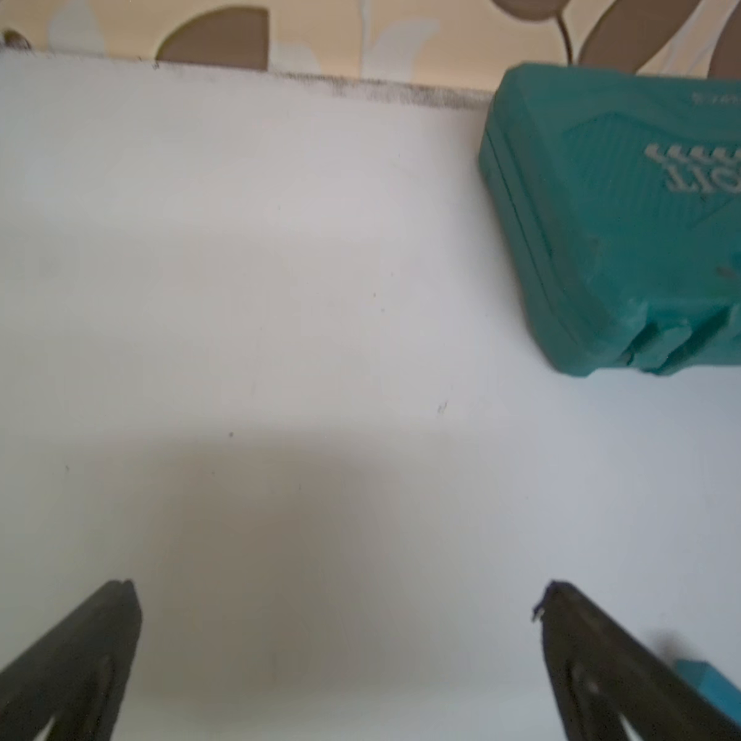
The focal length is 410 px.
left or right from the fingertips to the teal block at [728, 696]: Right
Wrist image vertical direction from the tool axis for the teal block at [728, 696]: Down
